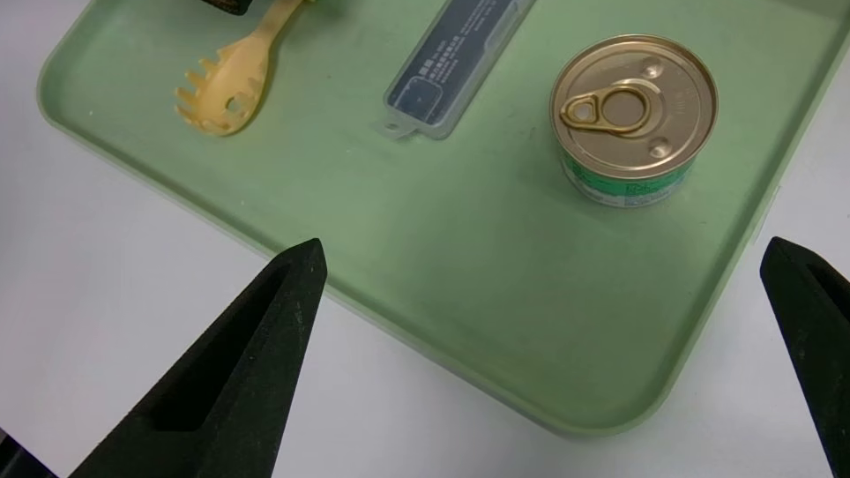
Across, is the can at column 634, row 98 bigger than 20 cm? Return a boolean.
False

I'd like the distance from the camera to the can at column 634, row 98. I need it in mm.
Approximately 234 mm

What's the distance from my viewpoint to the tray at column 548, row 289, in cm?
Approximately 25.4 cm

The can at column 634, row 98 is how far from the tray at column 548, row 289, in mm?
Approximately 88 mm

